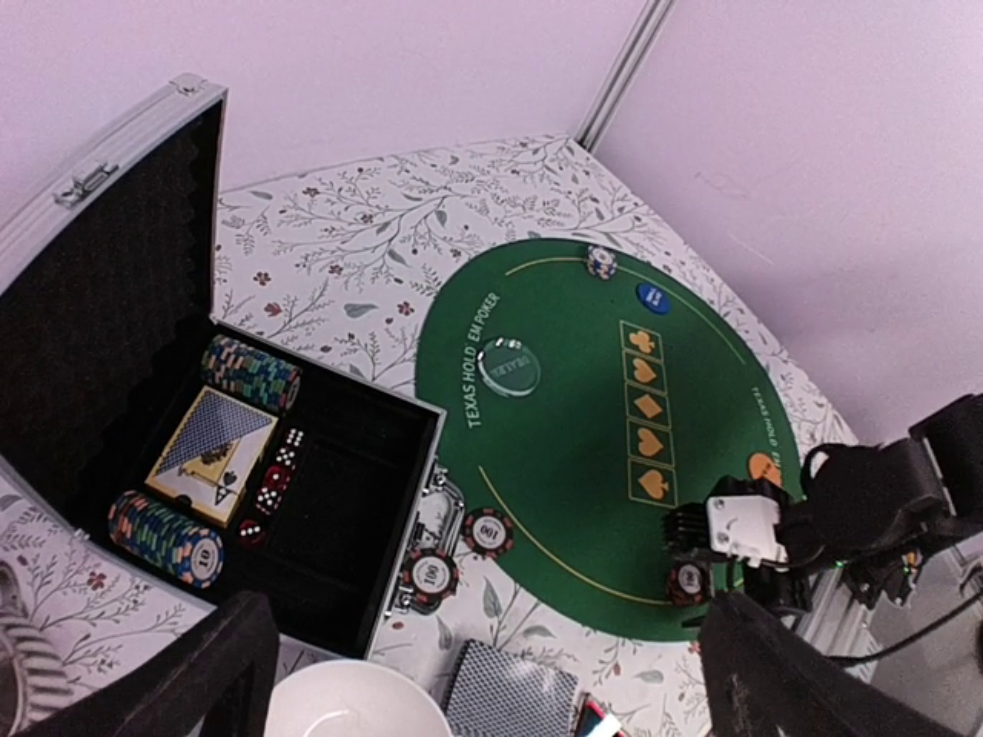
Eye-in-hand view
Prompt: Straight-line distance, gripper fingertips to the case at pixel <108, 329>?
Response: 26.9cm from the fingertips.

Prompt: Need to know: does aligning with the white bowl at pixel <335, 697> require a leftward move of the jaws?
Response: Yep

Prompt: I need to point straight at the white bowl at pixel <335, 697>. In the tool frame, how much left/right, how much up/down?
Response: Go 9.2cm to the left and 20.8cm down.

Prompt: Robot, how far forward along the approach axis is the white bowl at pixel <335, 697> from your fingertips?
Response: Roughly 8.7cm ahead of the tips.

